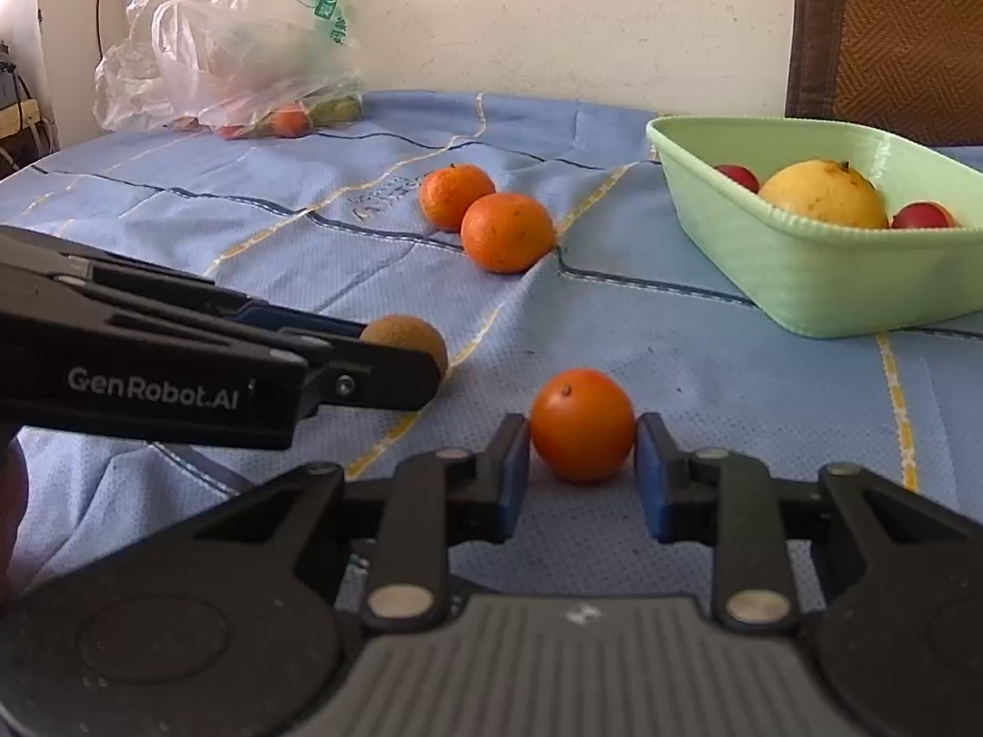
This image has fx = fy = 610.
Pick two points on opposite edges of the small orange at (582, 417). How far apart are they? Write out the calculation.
True span ≈ 3.0 cm
Edges: (582, 368), (582, 485)
Span in pixels = 485 - 368 = 117 px
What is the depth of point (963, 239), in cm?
19.5
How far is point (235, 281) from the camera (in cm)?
26.1
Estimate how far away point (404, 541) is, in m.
0.07
